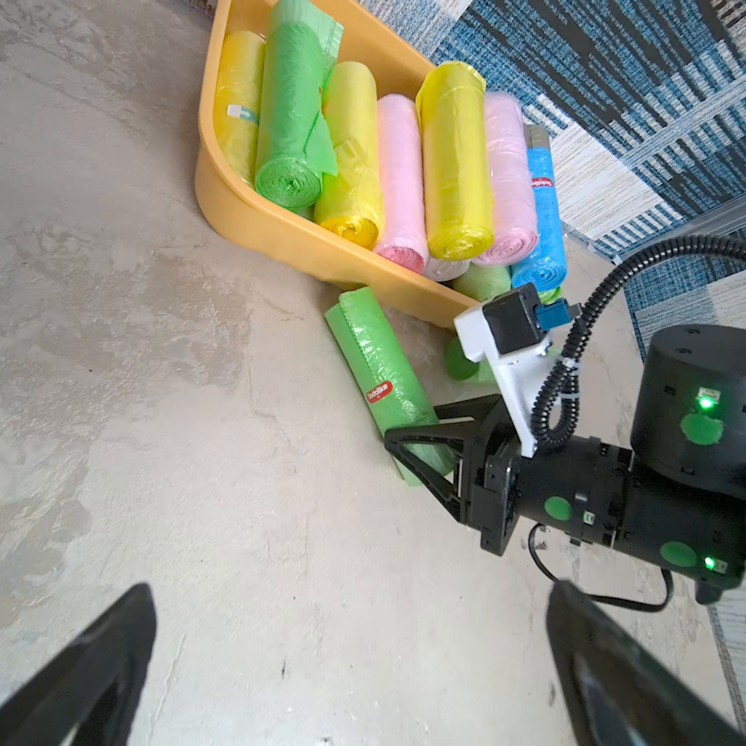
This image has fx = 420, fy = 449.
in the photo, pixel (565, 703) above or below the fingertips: below
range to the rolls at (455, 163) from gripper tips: 28.6 centimeters
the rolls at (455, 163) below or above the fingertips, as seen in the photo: above
